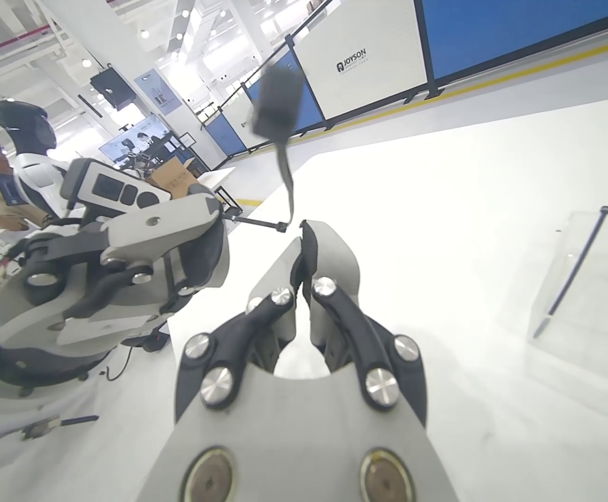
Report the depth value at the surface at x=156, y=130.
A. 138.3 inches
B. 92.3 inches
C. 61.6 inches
A

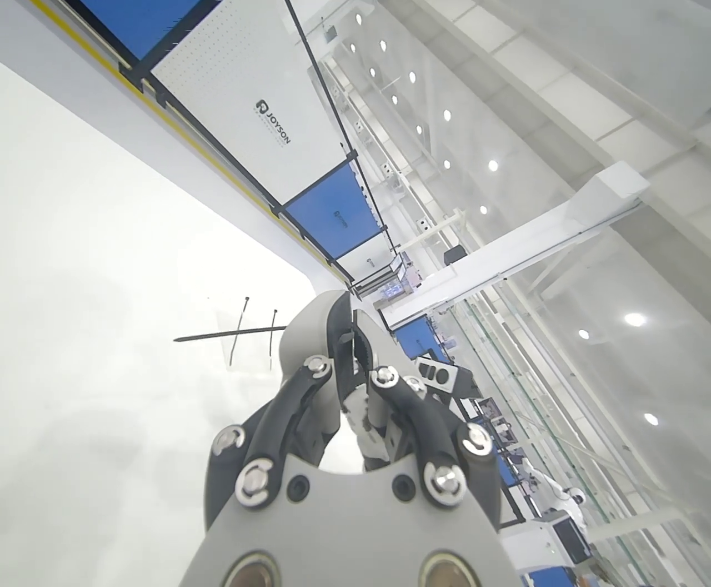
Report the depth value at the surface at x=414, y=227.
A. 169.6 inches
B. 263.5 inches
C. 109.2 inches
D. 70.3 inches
A

